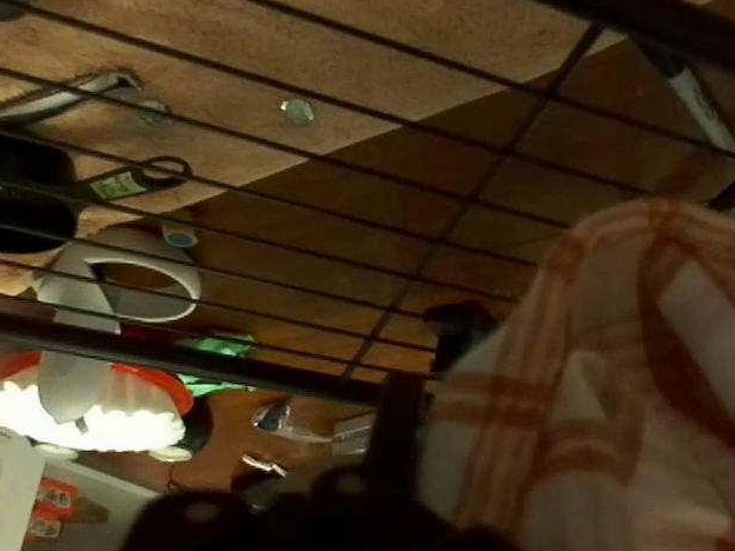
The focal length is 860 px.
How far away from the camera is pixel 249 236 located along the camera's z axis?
0.587 m

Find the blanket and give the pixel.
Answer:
(620, 455)

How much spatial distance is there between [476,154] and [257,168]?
0.130 m

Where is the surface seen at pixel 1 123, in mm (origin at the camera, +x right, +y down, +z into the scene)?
(-198, -83, 506)

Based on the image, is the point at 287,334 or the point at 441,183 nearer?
the point at 441,183

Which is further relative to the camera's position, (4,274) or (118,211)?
(4,274)

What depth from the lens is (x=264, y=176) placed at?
53.4 centimetres

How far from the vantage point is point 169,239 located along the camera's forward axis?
1.937ft

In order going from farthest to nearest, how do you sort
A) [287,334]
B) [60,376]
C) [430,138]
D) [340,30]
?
[287,334]
[60,376]
[430,138]
[340,30]

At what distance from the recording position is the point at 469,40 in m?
0.433

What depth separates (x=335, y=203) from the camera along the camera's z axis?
0.556 metres

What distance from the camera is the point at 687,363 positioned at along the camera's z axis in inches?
6.34

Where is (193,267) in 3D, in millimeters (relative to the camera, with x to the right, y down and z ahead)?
(-114, -5, 596)

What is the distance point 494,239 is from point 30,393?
36.4cm

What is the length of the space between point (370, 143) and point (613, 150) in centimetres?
14.0

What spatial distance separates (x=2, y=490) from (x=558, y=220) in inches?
72.62

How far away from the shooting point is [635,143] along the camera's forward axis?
486 millimetres

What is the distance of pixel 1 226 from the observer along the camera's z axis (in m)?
0.536
